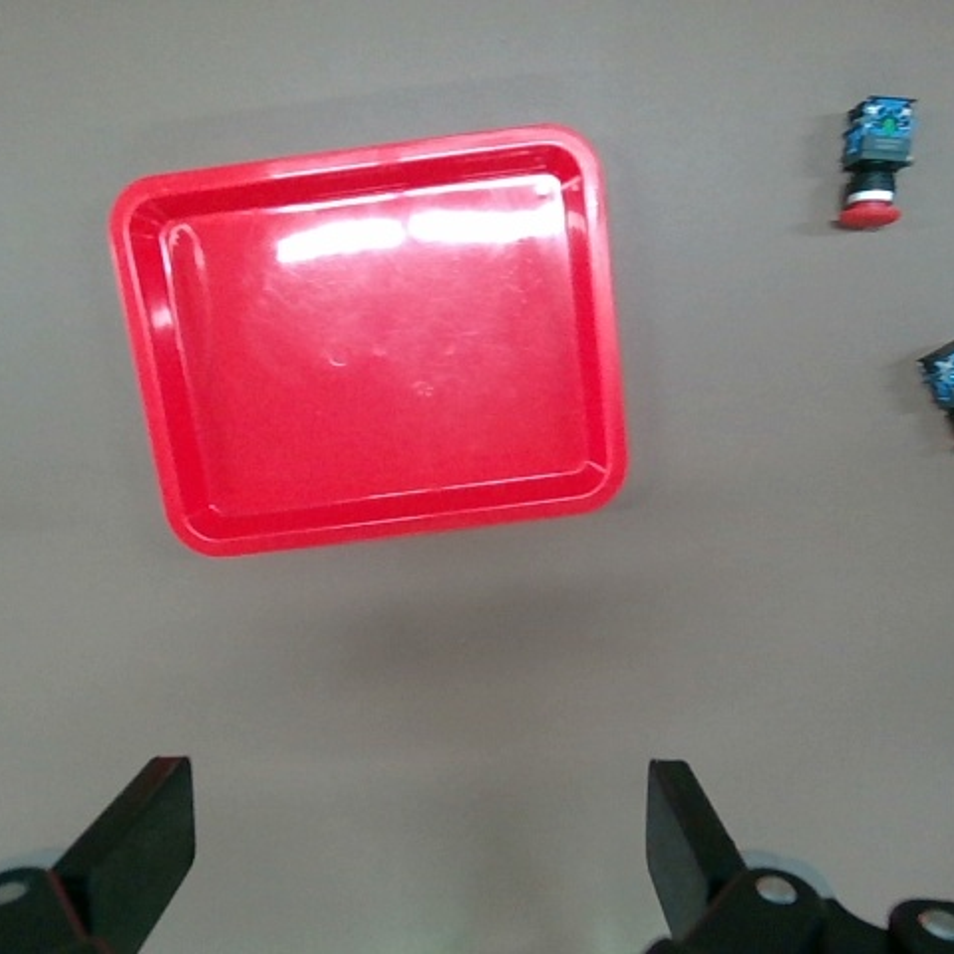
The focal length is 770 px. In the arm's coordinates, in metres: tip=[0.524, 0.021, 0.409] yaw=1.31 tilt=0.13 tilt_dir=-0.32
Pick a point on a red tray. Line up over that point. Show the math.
Red tray: pixel (374, 328)
Spot straight below the gripper: (461, 449)
Offset right in the image ≈ -0.060 m
Offset up in the image ≈ 0.089 m
Image right, in the arm's axes = (cos(yaw), sin(yaw)) = (cos(1.31), sin(1.31)) = (0.258, 0.966)
Image up, in the arm's axes = (-sin(yaw), cos(yaw)) = (-0.966, 0.258)
Move = offset right * image right + offset up * image up = -0.060 * (0.258, 0.966) + 0.089 * (-0.966, 0.258) = (-0.101, -0.035) m
New position = tip + move = (0.524, 0.021) + (-0.101, -0.035) = (0.423, -0.014) m
Length of the move = sqrt((-0.101)^2 + (-0.035)^2) = 0.107 m
Lined up already (within 0.02 m)? 0.107 >= 0.02, so no
